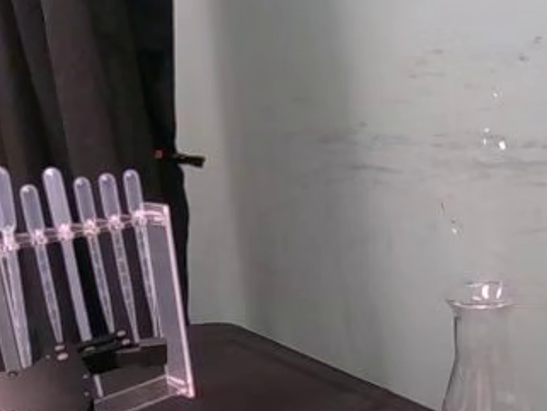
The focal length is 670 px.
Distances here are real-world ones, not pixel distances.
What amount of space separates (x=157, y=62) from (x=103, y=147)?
1.098ft

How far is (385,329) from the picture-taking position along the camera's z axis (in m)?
1.042

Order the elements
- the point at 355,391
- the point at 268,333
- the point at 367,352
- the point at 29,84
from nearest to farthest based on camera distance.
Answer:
the point at 355,391 → the point at 29,84 → the point at 367,352 → the point at 268,333

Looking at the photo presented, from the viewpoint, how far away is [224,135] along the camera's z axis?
54.24 inches

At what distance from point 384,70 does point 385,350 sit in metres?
0.430

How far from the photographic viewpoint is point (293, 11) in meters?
1.103

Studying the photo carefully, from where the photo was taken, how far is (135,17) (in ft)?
3.748

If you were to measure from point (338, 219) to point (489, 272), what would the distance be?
0.318m

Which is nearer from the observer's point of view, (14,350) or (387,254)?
(14,350)

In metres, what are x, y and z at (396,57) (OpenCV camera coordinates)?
(0.165, -0.197, 0.919)

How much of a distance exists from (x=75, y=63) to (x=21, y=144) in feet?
0.528

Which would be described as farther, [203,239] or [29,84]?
[203,239]

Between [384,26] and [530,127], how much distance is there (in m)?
0.271

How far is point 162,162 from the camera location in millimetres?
1206

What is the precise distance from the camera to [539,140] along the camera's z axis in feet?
2.444

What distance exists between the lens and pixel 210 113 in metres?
1.411

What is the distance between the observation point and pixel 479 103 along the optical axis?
2.654 feet

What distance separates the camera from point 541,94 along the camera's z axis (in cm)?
73.5

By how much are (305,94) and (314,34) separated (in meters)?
0.095

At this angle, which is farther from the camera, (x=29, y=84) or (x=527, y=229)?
(x=29, y=84)

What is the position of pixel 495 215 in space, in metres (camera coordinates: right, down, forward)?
(0.273, 0.013, 0.816)

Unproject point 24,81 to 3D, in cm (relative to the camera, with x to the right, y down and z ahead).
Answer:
(-34.8, -17.2, 98.3)

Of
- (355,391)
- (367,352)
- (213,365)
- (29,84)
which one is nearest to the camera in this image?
(355,391)
